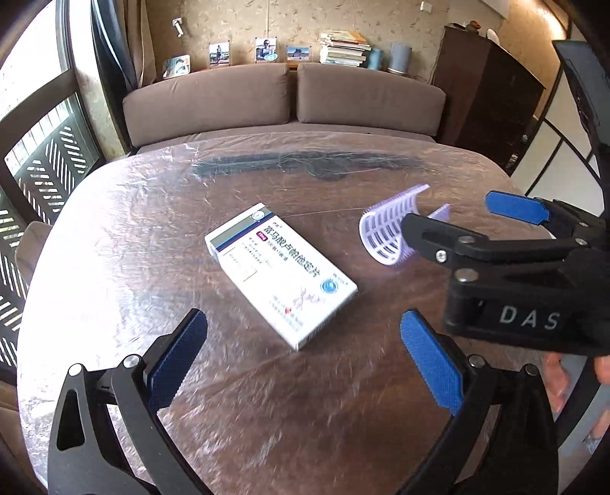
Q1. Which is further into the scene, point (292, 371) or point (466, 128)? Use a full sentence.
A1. In this photo, of point (292, 371) and point (466, 128), the more distant one is point (466, 128).

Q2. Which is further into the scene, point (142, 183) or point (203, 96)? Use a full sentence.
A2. In this photo, of point (142, 183) and point (203, 96), the more distant one is point (203, 96).

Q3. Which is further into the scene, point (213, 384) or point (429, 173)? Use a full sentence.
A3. In this photo, of point (213, 384) and point (429, 173), the more distant one is point (429, 173).

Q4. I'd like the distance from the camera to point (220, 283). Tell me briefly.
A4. The picture puts point (220, 283) at a depth of 14.8cm.

